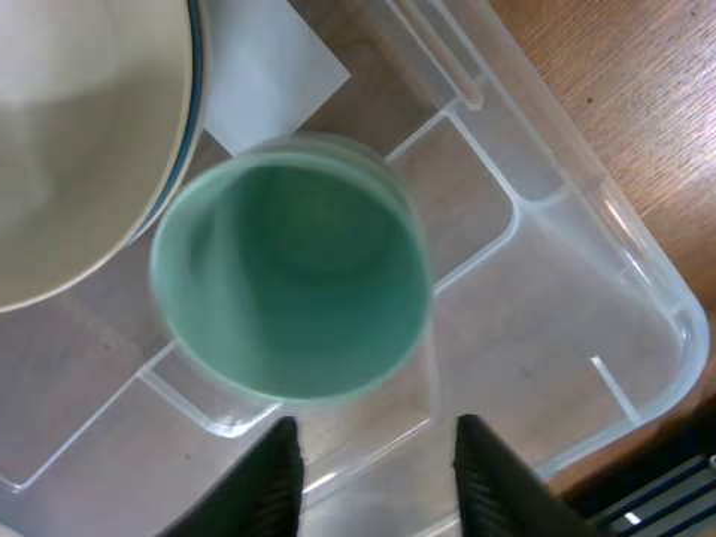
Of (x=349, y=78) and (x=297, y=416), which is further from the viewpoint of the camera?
(x=297, y=416)

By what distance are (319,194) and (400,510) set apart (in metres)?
0.245

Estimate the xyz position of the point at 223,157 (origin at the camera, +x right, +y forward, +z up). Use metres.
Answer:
(-0.068, 0.250, 0.056)

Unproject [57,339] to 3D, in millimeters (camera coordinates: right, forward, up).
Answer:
(-185, 307, -44)

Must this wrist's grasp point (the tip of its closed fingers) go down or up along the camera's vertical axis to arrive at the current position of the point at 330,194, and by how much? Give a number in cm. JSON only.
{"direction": "up", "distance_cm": 6.8}

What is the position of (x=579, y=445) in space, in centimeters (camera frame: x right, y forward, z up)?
(14.7, 31.2, -11.7)

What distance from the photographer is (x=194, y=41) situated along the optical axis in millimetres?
175

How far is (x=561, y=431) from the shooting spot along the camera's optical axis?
0.308 meters

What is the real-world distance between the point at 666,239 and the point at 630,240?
1.9 cm

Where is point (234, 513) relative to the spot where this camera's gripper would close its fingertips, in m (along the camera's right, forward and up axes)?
(-0.019, -0.035, 0.004)

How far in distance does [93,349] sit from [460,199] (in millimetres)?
241

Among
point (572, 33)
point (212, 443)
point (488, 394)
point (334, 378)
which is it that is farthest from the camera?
point (212, 443)

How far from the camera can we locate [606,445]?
0.310m

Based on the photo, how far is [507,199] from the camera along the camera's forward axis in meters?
0.250

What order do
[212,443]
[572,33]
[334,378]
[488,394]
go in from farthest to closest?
[212,443], [488,394], [572,33], [334,378]

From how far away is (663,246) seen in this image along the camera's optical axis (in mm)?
254

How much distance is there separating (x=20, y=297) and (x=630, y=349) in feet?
1.014

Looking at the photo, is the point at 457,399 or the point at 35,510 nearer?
the point at 457,399

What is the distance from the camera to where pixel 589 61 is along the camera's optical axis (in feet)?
0.725

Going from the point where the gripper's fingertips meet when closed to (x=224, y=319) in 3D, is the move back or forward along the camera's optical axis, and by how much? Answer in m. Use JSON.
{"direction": "forward", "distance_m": 0.080}

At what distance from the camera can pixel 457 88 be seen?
0.756ft

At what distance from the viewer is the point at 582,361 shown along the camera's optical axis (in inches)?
11.28

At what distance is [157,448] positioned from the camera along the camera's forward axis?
0.337 m

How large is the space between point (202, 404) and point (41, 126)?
0.604 ft

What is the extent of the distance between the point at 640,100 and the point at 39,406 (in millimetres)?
402

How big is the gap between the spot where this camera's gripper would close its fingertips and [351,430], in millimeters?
236

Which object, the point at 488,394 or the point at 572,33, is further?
the point at 488,394
